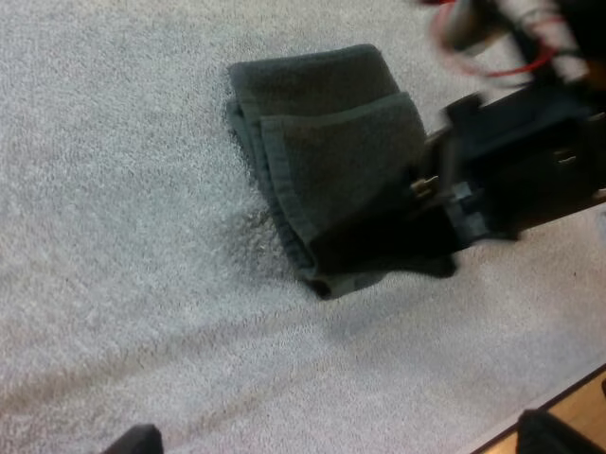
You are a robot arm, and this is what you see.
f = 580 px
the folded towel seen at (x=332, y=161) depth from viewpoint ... 15.4 in
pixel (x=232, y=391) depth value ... 13.0 in
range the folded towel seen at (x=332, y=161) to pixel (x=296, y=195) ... 1.5 in
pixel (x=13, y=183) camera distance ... 11.8 in
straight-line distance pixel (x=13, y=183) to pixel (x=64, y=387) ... 4.2 in
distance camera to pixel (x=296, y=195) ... 14.7 in
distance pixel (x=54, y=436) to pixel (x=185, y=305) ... 3.6 in
